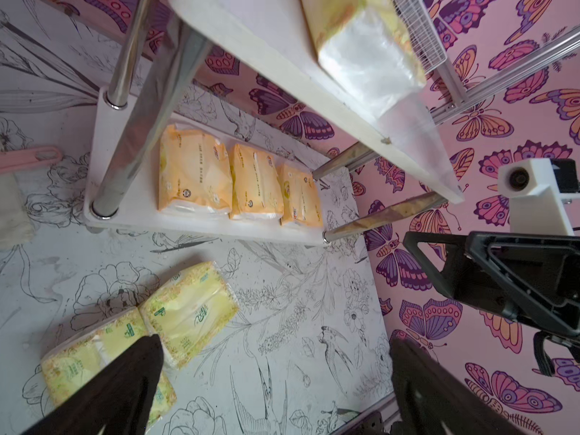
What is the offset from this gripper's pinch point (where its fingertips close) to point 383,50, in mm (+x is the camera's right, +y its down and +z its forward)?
(63, -146, 57)

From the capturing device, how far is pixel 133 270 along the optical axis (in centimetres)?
34.4

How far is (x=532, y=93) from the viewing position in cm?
66.3

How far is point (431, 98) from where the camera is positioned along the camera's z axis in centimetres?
75.2

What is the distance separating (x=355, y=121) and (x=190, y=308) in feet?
1.049

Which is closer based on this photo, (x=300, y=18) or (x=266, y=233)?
(x=300, y=18)

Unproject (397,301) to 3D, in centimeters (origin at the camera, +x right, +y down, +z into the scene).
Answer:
(35.0, 25.6, 82.5)

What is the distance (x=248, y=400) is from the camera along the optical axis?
40.6 centimetres

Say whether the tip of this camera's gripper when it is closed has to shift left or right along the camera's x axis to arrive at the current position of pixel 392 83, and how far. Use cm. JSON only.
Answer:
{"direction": "right", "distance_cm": 7.9}

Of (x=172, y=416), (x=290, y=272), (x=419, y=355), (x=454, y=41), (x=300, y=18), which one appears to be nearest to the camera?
(x=419, y=355)

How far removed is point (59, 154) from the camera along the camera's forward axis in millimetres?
314

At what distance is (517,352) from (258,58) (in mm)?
838

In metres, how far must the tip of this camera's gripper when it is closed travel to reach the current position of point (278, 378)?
0.429

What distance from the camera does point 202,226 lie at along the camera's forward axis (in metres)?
0.374

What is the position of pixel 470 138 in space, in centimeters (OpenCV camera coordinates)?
(52.7, -21.7, 74.2)

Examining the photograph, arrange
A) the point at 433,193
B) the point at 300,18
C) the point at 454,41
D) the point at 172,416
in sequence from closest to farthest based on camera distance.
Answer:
the point at 300,18 → the point at 172,416 → the point at 433,193 → the point at 454,41

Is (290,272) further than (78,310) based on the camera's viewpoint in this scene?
Yes

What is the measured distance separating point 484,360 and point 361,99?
0.775m

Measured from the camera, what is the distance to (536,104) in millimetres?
654

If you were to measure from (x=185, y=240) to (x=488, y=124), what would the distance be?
84.9 centimetres

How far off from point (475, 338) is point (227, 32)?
2.813 feet

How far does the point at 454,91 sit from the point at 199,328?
2.776 ft

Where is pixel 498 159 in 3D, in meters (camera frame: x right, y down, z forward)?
(0.561, -0.147, 0.690)

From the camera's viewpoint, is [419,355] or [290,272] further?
[290,272]

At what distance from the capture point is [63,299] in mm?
282

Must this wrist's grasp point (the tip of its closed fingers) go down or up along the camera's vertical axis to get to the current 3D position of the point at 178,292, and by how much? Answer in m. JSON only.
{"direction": "down", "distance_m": 0.053}

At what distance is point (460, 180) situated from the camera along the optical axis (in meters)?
0.743
